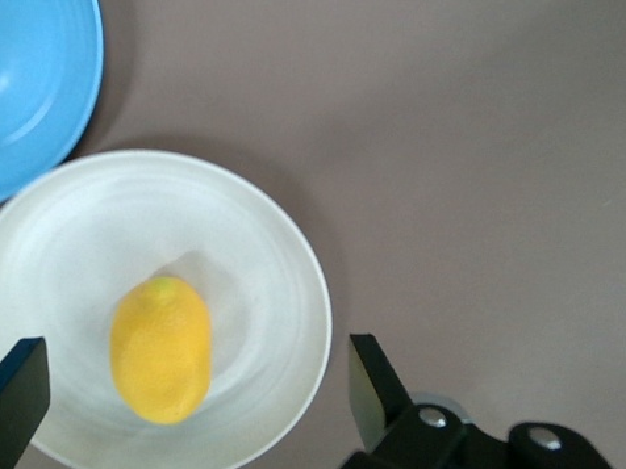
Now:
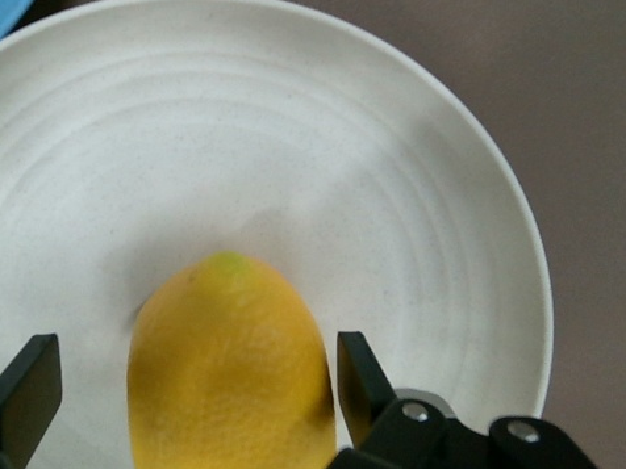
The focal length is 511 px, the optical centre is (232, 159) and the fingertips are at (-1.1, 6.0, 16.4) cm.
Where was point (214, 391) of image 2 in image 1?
[150, 343]
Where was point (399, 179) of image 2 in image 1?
[263, 239]
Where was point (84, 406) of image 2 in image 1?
[89, 350]
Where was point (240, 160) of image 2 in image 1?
[177, 225]
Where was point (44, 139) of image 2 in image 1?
[73, 208]
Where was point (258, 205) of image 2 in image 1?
[186, 248]
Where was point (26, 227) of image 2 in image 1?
[61, 253]
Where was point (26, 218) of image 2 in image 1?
[62, 249]
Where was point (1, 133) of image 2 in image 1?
[51, 205]
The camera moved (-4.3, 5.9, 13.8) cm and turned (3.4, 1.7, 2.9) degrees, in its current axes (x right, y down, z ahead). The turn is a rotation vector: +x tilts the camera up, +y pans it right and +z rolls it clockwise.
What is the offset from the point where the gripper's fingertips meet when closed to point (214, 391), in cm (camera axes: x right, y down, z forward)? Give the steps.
Same point in image 1: (150, 343)
Lens distortion: small
Corrected for the turn = (150, 343) rotated by (-3.4, -1.7, -2.9) degrees = (143, 384)
Shift in x = 143 - 214 = -71 px
Pixels from centre = 143 - 232 = -89 px
Depth = (focal length * move right - pixels from centre * move ahead) / shift = (511 * (-4.3) - (-89) * 13.8) / (-71) = (-2197.3 - (-1228.2)) / (-71) = -969.1 / (-71) = 13.6 cm
Right of the camera = (x - centre x) * depth / focal length = (214 - 232) * 13.6 / 511 = -0.5 cm
Down from the camera = (y - centre y) * depth / focal length = (391 - 159) * 13.6 / 511 = 6.2 cm
From the fingertips = (right, down, depth) - fingertips = (-0.5, 6.2, 13.6) - (-1.1, 6.0, 16.4) = (0.6, 0.2, -2.8) cm
Between the fingers? maybe
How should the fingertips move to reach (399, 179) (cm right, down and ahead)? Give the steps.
Same point in image 1: (263, 239)
Lens distortion: small
Corrected for the turn = (263, 239) rotated by (-3.4, -1.7, -2.9) degrees = (253, 269)
Shift in x = 253 - 399 = -146 px
Pixels from centre = 253 - 232 = 21 px
Depth = (focal length * move right - pixels from centre * move ahead) / shift = (511 * (-4.3) - 21 * 13.8) / (-146) = (-2197.3 - 289.8) / (-146) = -2487.1 / (-146) = 17.0 cm
Right of the camera = (x - centre x) * depth / focal length = (399 - 232) * 17.0 / 511 = 5.6 cm
Down from the camera = (y - centre y) * depth / focal length = (179 - 159) * 17.0 / 511 = 0.7 cm
From the fingertips = (right, down, depth) - fingertips = (5.6, 0.7, 17.0) - (-1.1, 6.0, 16.4) = (6.7, -5.3, 0.6) cm
Between the fingers? no
